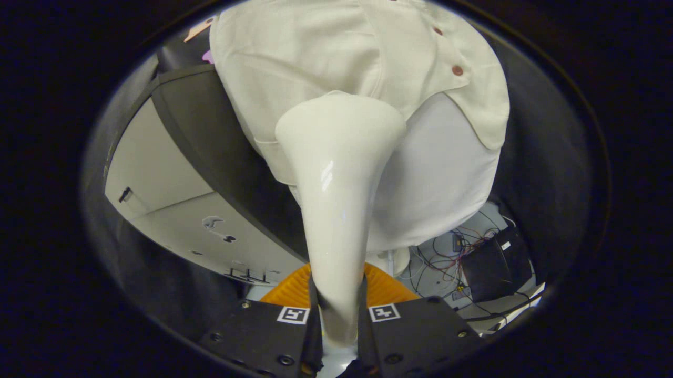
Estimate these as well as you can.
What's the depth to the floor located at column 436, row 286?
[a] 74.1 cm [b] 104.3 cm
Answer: a
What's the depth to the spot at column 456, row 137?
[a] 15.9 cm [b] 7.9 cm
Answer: a
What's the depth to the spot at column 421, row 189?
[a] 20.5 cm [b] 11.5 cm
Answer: a
